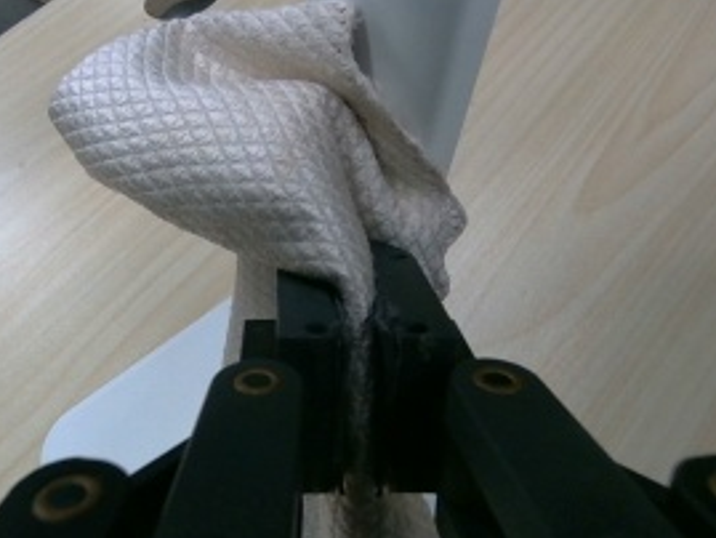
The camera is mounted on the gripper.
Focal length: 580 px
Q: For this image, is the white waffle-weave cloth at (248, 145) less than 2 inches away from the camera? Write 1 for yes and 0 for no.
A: 0
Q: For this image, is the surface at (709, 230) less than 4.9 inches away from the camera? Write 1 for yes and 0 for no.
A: 0
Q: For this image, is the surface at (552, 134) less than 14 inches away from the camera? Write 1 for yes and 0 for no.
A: 1
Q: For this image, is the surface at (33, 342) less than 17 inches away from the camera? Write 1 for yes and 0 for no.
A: 1
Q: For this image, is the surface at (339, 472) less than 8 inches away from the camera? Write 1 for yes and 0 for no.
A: 1
